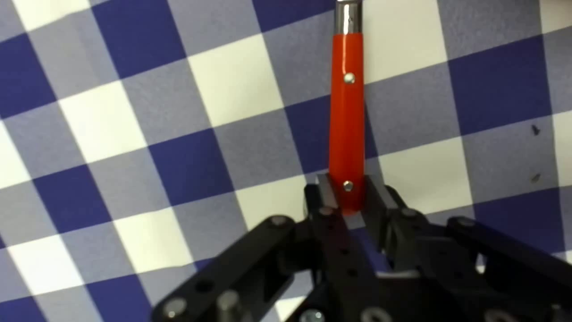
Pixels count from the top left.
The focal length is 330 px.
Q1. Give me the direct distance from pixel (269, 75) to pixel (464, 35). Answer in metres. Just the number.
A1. 0.101

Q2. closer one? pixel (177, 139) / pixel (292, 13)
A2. pixel (292, 13)

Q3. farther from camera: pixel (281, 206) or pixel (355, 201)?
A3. pixel (281, 206)

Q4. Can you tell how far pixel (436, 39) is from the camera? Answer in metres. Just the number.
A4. 0.165

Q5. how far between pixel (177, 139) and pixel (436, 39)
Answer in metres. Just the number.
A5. 0.153

